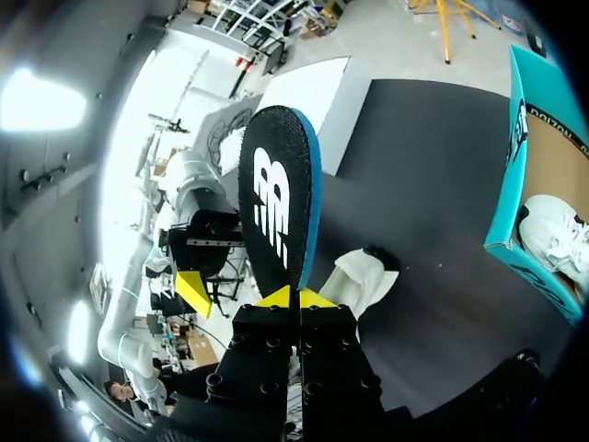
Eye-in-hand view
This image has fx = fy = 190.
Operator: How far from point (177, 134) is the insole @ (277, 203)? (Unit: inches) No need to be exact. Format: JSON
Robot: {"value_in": 180}
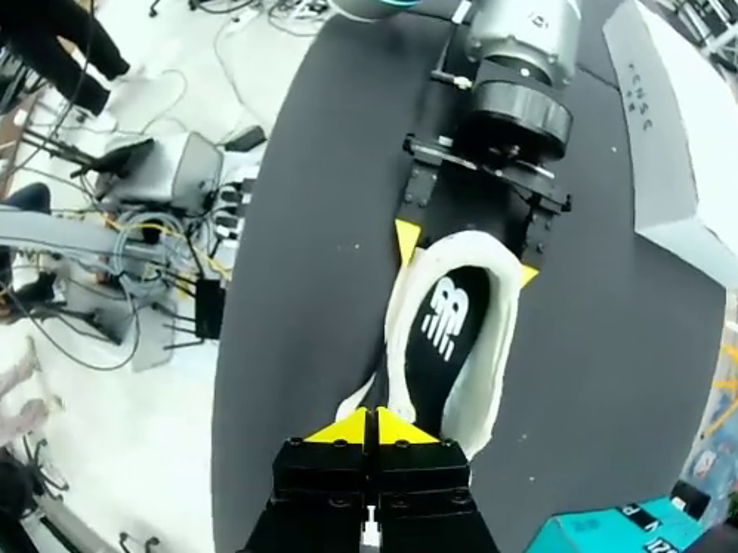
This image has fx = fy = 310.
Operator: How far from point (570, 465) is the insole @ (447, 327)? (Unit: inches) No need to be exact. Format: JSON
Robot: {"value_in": 9}
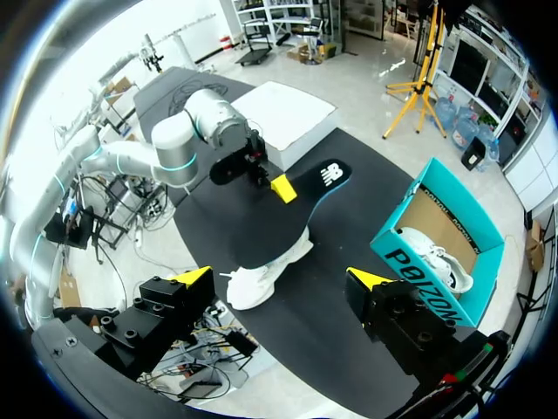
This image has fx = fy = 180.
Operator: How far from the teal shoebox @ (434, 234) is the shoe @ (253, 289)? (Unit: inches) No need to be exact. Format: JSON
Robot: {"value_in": 22}
